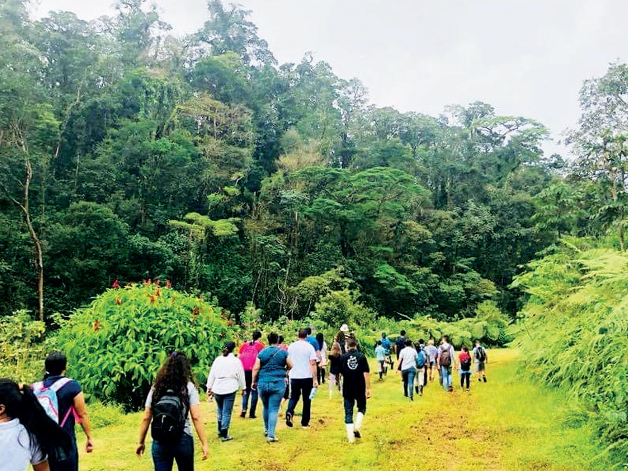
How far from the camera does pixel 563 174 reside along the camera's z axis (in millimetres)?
32094

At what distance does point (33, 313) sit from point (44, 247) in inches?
127

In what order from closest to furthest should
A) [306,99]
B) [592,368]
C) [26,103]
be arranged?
[592,368] → [26,103] → [306,99]

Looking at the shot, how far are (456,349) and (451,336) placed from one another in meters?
1.94

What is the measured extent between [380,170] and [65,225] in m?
18.4

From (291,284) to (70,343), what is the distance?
2056 cm

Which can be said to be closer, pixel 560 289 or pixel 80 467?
pixel 80 467

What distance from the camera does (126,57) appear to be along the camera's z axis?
116 feet

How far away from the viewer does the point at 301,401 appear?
10.4 metres

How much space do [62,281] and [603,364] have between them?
24879 mm

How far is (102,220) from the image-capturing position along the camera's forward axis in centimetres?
2558

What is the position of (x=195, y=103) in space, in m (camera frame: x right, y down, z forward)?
(-7.60, -8.51, 33.41)

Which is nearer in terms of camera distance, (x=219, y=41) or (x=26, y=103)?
(x=26, y=103)

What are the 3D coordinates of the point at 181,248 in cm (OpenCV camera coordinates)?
(-727, 71, 2855)

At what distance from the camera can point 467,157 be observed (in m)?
43.8

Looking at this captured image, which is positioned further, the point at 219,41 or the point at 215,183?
the point at 219,41

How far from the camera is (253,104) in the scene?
123 ft

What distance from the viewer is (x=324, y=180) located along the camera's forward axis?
32.1 meters

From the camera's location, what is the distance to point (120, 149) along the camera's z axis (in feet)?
98.7

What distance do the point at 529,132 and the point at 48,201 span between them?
36841 mm

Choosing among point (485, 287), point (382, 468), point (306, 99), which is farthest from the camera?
point (306, 99)

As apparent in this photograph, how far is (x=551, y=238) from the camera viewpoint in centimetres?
3672

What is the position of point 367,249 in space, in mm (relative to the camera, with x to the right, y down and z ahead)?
(3478, 908, 33969)
